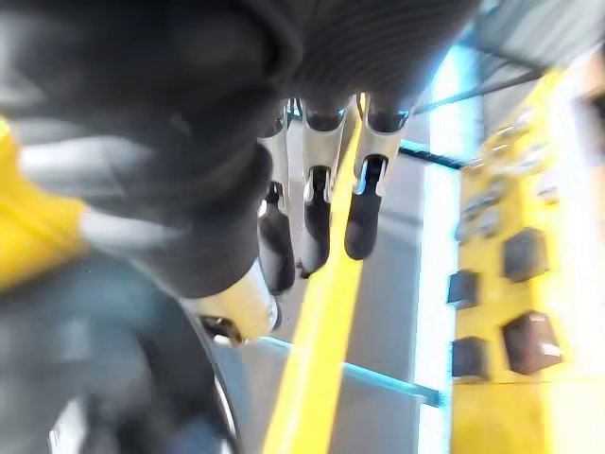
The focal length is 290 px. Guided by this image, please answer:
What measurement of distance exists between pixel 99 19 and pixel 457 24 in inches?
2.63

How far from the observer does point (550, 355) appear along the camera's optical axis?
0.491 meters

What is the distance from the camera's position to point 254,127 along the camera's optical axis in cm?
6.4

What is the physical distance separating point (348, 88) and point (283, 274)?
0.264ft

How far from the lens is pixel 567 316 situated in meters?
0.489

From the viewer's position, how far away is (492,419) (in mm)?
561

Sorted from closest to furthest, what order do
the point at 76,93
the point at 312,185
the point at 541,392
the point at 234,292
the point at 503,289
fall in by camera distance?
the point at 76,93, the point at 234,292, the point at 312,185, the point at 541,392, the point at 503,289

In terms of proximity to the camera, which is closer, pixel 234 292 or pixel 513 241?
pixel 234 292

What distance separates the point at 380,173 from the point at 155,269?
9.5 centimetres

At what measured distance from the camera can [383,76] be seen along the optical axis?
7.0 centimetres

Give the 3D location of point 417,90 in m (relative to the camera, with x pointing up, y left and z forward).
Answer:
(0.042, -0.035, 0.081)

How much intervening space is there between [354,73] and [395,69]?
1.1cm

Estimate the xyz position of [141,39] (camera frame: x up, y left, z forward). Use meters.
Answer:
(0.031, 0.023, 0.044)

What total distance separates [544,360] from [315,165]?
61.8 cm

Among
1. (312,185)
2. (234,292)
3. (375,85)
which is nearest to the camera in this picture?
(375,85)

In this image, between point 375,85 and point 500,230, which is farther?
point 500,230

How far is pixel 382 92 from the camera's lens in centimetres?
7.7

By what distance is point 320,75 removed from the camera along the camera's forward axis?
6.5cm

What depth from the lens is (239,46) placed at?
45 millimetres

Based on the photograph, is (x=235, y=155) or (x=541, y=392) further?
(x=541, y=392)

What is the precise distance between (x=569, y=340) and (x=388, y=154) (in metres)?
0.588

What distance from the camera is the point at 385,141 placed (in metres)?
0.113

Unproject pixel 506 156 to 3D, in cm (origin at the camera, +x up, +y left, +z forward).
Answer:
(23.2, -60.3, 80.7)
